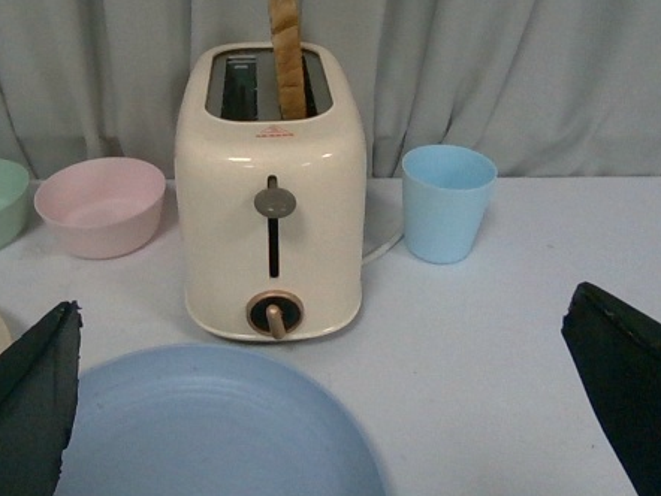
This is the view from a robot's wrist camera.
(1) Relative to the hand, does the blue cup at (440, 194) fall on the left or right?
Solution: Should be right.
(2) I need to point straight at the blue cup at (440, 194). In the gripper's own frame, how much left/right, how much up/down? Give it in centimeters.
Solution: The gripper should go 13.9 centimeters right and 17.8 centimeters down.
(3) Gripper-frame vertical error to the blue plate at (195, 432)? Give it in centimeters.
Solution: Go 25.2 centimeters down.
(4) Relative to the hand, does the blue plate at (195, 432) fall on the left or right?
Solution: Should be left.
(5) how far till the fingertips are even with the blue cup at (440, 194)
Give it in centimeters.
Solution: Roughly 31.7 centimeters.
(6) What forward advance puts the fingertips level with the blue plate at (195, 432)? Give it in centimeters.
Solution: Close to 15.9 centimeters.
